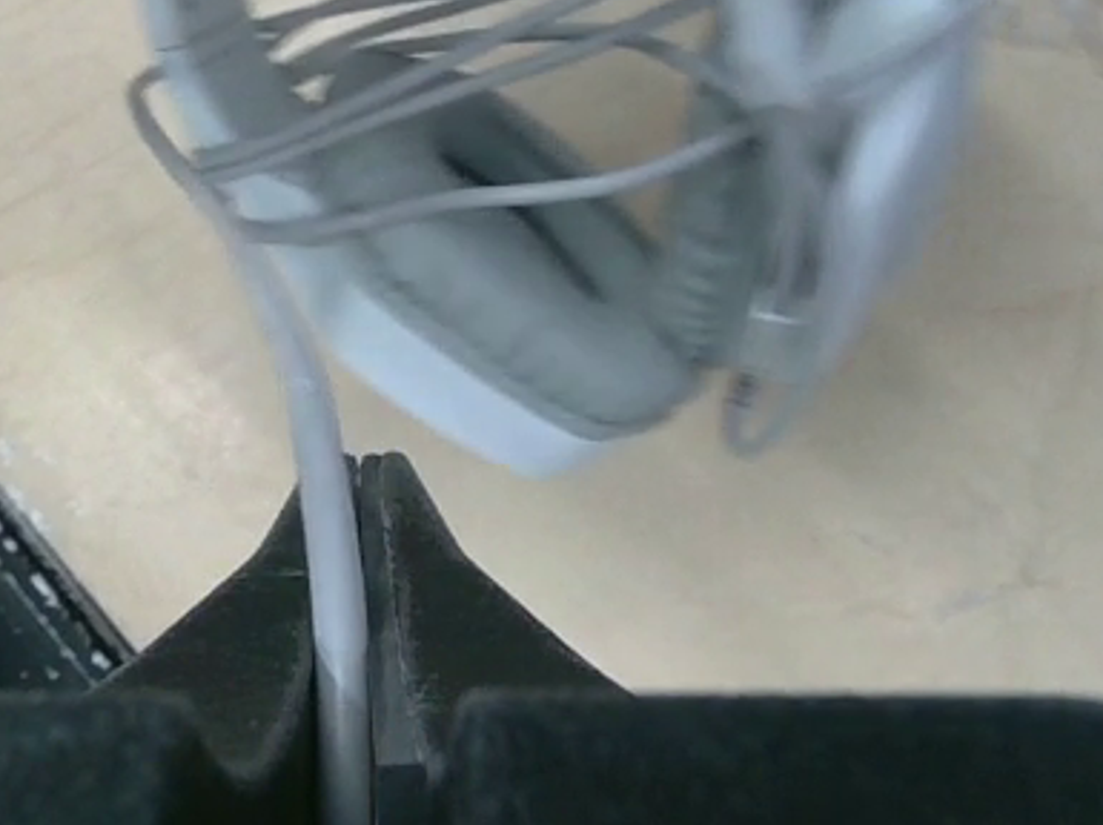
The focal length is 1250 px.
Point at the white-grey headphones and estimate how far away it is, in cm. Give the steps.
Pixel: (540, 325)
Opposite edges: (192, 158), (985, 3)
Size in pixels = √((985 - 192)² + (158 - 3)²) = 808 px
Actual size ≈ 16.5 cm
Distance from the camera = focal length · actual size / size in pixels = 1250 · 16.5 / 808 = 25.5 cm
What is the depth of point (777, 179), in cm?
24.5
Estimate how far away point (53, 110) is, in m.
0.484
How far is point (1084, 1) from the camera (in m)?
0.394
